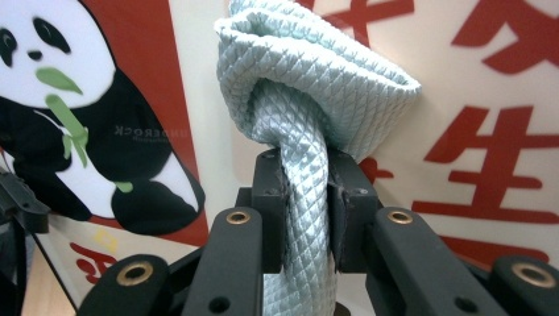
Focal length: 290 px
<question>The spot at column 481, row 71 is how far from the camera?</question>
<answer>8.5 cm</answer>
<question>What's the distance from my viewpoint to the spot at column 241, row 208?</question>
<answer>7.3 cm</answer>
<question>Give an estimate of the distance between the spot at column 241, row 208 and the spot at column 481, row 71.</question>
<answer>8.1 cm</answer>
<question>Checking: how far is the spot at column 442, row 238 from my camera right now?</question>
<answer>11.2 cm</answer>
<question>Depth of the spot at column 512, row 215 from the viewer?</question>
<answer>10.0 cm</answer>
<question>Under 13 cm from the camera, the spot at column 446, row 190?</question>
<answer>yes</answer>
